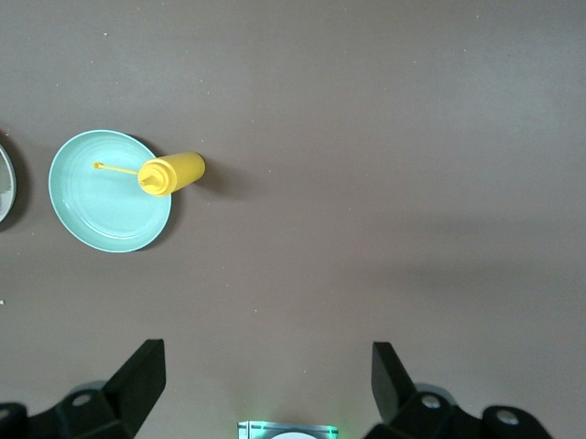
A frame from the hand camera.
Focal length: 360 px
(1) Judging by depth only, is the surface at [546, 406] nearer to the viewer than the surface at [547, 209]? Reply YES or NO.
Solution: NO
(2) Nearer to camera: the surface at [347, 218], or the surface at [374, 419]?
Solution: surface at [347, 218]
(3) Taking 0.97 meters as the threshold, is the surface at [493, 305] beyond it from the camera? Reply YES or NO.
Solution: NO
